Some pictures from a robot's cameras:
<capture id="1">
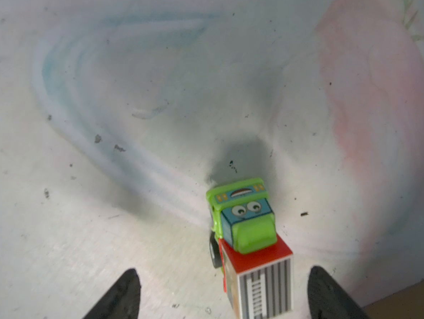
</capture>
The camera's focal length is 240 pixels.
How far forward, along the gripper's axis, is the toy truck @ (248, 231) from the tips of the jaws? 1.3 cm ahead.
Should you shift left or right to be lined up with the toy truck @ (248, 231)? That's right.
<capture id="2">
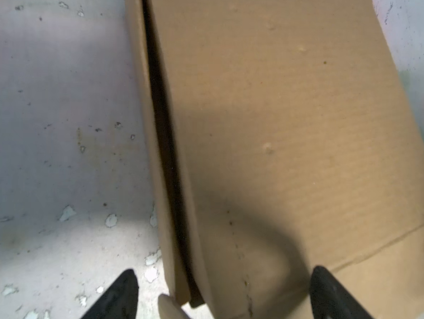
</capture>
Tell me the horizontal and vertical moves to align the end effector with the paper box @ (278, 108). You'd go 2.8 cm right and 4.8 cm up.
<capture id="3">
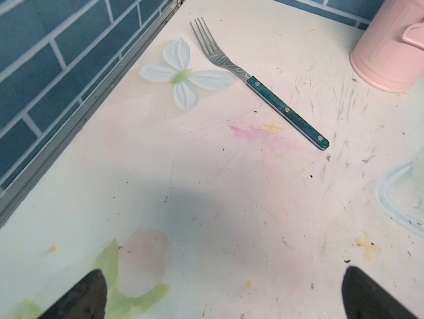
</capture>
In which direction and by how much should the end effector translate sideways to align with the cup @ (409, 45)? Estimate: 22.1 cm right.
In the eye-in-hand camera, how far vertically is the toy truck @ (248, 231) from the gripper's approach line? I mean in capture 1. A correction of 1.0 cm up.
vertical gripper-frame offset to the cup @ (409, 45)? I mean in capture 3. Around 5.2 cm up, I think.
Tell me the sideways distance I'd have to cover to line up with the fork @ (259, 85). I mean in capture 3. About 4.9 cm right, I think.
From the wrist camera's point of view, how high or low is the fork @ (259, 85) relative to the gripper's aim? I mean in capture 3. 0.8 cm up in the tool frame.
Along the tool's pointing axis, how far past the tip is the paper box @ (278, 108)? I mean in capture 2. 4.6 cm along the approach axis.
